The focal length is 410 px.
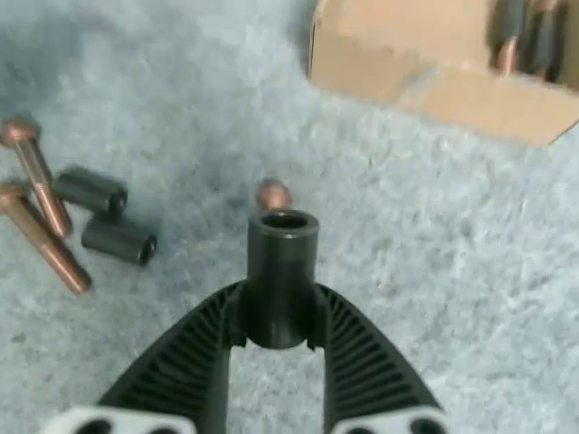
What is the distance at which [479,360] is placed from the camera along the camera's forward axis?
8.17 inches

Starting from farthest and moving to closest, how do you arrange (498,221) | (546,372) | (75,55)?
(75,55) → (498,221) → (546,372)

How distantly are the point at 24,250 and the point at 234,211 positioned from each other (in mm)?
114

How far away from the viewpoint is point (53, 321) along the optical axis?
0.210 meters

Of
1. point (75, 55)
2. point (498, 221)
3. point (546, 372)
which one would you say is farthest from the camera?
point (75, 55)

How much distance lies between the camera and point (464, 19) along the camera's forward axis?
0.273 meters

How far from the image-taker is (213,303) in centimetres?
11.0

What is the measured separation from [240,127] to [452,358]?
6.84 inches

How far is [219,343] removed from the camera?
0.097m

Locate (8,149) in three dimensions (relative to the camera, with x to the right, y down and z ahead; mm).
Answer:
(-171, -40, 239)

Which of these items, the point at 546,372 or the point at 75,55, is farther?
the point at 75,55

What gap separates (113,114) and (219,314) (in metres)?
0.190

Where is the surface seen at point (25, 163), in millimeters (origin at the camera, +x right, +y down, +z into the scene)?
(-155, -31, 230)

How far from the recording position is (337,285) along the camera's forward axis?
218 millimetres

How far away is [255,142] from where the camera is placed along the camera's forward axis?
0.243 meters

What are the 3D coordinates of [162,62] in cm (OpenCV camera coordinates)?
(-8.7, -9.8, 25.9)

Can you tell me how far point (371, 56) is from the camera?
0.214 metres

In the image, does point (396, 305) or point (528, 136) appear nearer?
point (396, 305)

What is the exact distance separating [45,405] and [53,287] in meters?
0.057

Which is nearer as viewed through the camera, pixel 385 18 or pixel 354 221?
pixel 354 221

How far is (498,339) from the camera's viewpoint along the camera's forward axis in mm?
211

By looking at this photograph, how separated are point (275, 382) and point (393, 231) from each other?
0.101 m

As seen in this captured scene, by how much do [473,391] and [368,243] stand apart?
0.089 m
